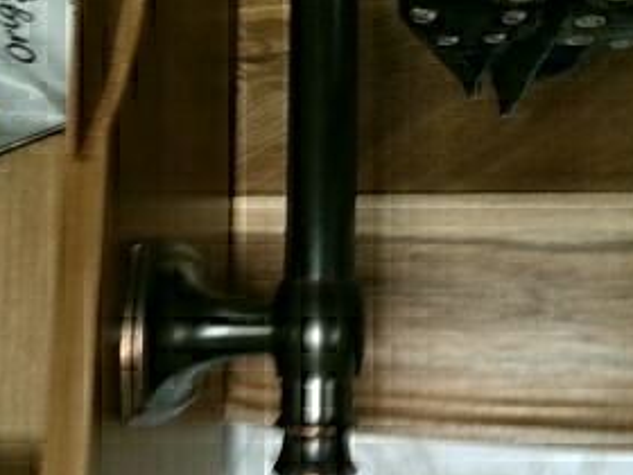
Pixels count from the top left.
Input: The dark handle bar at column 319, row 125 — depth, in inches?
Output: 8.2 in
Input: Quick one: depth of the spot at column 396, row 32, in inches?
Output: 10.9 in
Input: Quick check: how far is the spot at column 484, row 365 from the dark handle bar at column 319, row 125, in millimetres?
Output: 112 mm
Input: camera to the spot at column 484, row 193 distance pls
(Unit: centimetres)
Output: 26.2 cm
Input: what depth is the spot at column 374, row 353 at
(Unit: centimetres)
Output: 26.7 cm
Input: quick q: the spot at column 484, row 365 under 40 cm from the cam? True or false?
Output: true
